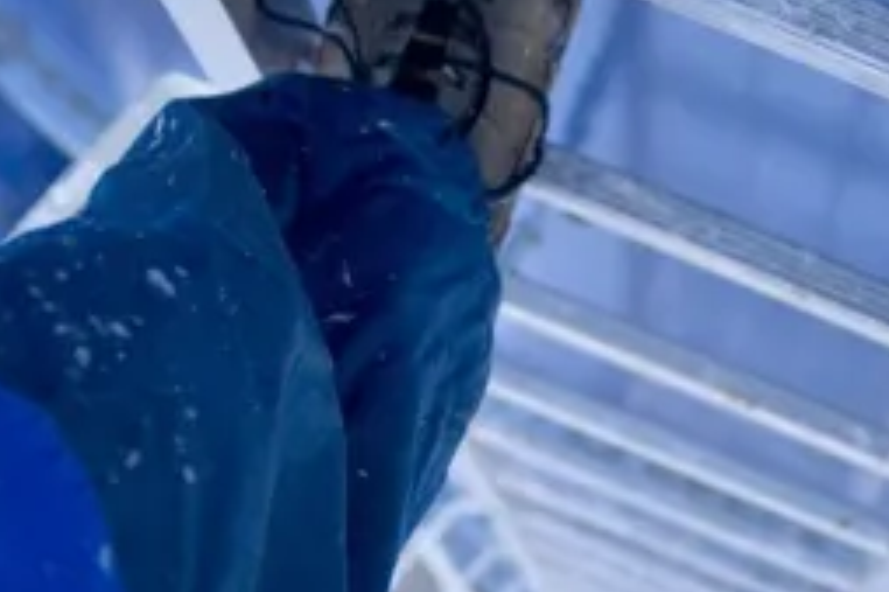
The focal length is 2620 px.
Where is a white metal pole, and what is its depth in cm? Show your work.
Pixel: (652, 506)
Edges: (474, 436), (852, 583)
Size in the image = √((852 − 474)² + (583 − 436)²) = 406 px
Physical size ≈ 40.0 cm
Depth = focal length × physical size / size in the image = 2620 × 40.0 / 406 = 258.1 cm
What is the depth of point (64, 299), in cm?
103.1
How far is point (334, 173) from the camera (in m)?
1.259
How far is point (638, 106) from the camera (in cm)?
176.8
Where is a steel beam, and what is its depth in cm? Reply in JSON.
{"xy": [792, 274], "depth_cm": 167.0}
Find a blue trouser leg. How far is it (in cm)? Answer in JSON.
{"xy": [246, 415], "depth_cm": 105.5}
